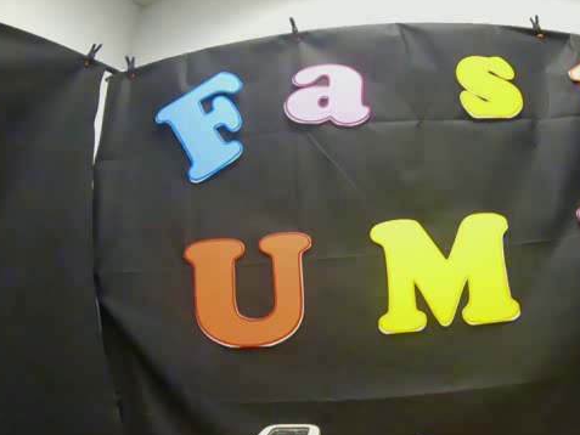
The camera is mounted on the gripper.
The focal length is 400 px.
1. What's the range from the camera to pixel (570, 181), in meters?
0.792 meters, roughly.
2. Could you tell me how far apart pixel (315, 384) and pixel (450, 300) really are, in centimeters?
Roughly 37.1 centimeters in a straight line.
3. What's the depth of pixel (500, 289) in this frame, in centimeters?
Its depth is about 77.1 centimeters.
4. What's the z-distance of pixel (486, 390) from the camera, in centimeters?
Roughly 69.1 centimeters.
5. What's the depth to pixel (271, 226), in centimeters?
89.7 centimeters or so.
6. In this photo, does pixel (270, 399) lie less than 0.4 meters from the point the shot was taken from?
no
